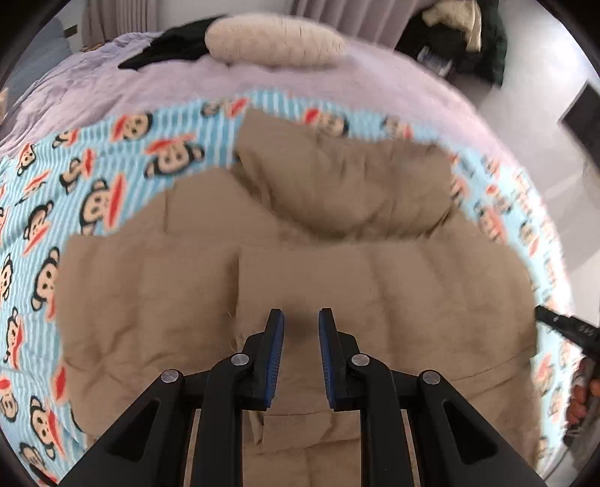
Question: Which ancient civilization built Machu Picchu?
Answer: The Inca

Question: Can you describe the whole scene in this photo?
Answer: A brown garment is spread out on a bed, on top of a blue striped cloth printed with cartoon monkey faces. Two black gripper fingers reach in from the bottom, and part of another black gripper with a hand near it shows at the right edge. Behind are a light purple bed cover, a pale cushion and a dark piece of cloth.

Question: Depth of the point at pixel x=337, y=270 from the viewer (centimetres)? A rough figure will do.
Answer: approximately 16 cm

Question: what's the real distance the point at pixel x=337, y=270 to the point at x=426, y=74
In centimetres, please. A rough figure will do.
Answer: approximately 103 cm

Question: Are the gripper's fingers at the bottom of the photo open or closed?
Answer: Open

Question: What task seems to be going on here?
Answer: Folding a brown garment on a bed

